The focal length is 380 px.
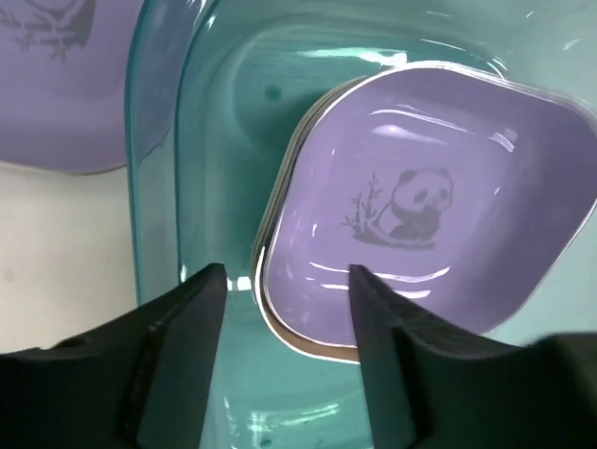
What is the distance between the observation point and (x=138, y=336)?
0.077 m

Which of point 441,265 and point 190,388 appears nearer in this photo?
point 190,388

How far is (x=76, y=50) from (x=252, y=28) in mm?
78

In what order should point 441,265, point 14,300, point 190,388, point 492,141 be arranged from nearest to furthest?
point 190,388
point 14,300
point 492,141
point 441,265

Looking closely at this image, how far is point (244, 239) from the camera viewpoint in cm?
21.2

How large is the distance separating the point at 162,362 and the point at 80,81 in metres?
0.143

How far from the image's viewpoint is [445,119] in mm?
203

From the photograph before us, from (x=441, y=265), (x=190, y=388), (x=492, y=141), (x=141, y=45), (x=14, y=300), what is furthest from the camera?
(x=441, y=265)

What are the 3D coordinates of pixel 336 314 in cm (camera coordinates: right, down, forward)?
(2.2, 5.3, 21.8)

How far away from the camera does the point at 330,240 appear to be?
0.216 meters

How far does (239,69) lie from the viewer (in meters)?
0.183

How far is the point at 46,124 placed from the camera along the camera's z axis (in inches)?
6.62

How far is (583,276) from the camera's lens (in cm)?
30.2

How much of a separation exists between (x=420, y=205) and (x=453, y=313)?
0.285ft

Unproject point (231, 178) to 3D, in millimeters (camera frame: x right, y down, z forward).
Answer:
(-35, -24, 199)

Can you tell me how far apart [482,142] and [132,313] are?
0.691 feet

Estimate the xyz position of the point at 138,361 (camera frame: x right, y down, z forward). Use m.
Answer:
(-0.030, 0.026, 0.070)

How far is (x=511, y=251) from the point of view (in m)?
0.254

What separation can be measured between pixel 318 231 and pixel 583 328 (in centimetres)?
27.9

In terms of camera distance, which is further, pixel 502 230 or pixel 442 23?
pixel 502 230

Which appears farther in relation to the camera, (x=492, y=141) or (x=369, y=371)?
(x=492, y=141)

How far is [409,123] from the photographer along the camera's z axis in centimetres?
19.8

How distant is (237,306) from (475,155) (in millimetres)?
169
